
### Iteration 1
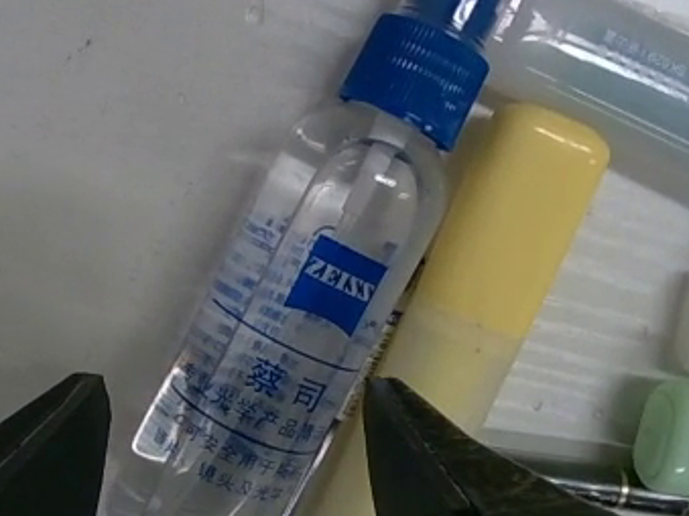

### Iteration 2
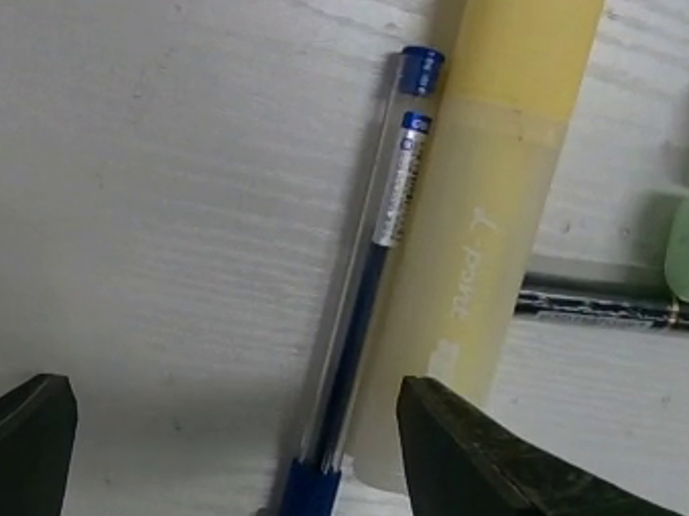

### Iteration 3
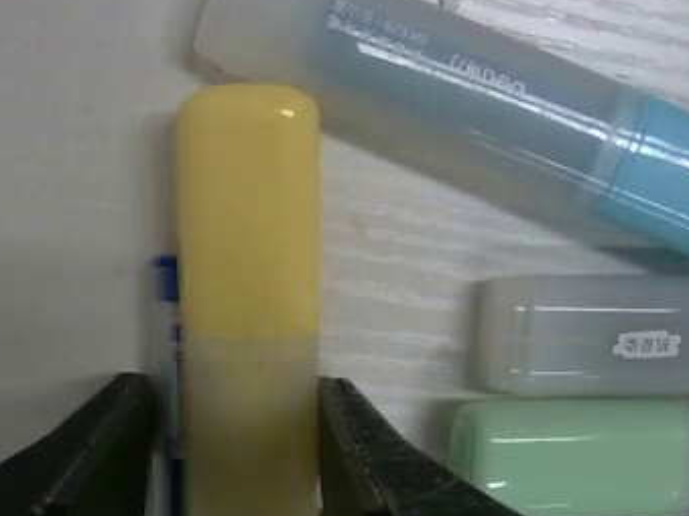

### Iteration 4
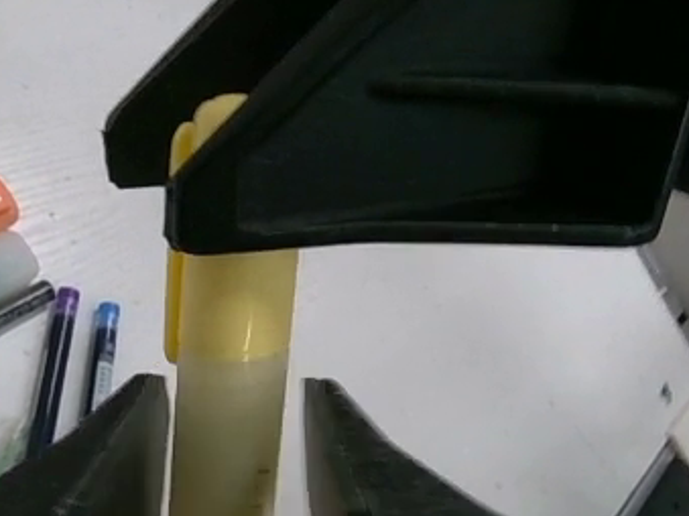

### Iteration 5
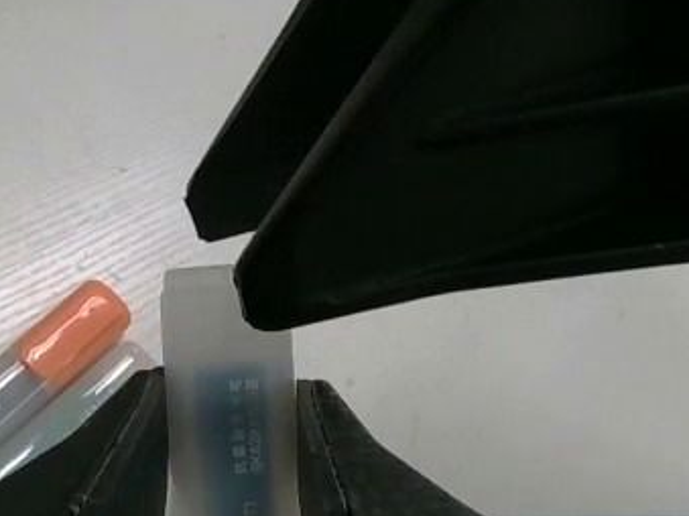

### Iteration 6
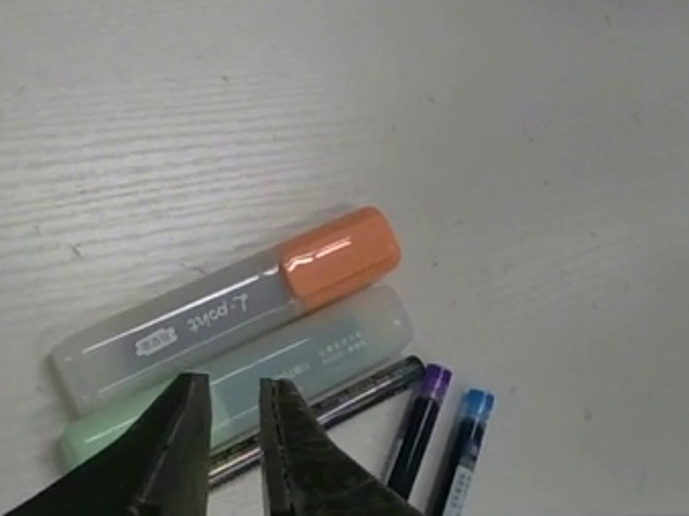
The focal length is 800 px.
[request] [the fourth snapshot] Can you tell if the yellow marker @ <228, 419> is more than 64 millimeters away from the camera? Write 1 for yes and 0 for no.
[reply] 1
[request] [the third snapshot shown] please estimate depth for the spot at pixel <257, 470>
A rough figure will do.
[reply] From where the picture was taken, the spot at pixel <257, 470> is about 135 millimeters away.
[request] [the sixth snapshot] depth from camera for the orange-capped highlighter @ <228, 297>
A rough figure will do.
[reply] Seen from the camera, the orange-capped highlighter @ <228, 297> lies at a depth of 243 millimeters.
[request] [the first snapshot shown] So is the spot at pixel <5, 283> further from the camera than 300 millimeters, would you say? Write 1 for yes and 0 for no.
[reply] 0
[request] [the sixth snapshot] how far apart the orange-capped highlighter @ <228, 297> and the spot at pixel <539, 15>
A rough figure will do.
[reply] The orange-capped highlighter @ <228, 297> and the spot at pixel <539, 15> sit about 187 millimeters from each other.
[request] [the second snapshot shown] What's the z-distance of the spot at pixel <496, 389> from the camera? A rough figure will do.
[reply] The range from the camera to the spot at pixel <496, 389> is 172 millimeters.
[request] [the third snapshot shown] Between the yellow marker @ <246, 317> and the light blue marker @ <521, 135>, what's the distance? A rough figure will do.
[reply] As the crow flies, the yellow marker @ <246, 317> to the light blue marker @ <521, 135> is 56 millimeters.
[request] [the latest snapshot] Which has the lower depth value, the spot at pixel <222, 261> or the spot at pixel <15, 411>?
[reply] Of the spot at pixel <222, 261> and the spot at pixel <15, 411>, nearest the camera position is the spot at pixel <15, 411>.
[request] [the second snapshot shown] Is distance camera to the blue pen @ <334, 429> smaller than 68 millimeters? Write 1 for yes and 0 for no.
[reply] 0
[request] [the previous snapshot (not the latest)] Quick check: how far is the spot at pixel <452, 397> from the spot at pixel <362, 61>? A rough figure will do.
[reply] In the real scene, the spot at pixel <452, 397> and the spot at pixel <362, 61> are separated by 231 millimeters, point to point.
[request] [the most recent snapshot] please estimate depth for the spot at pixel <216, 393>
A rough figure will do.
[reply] The camera sees the spot at pixel <216, 393> at a depth of 230 millimeters.
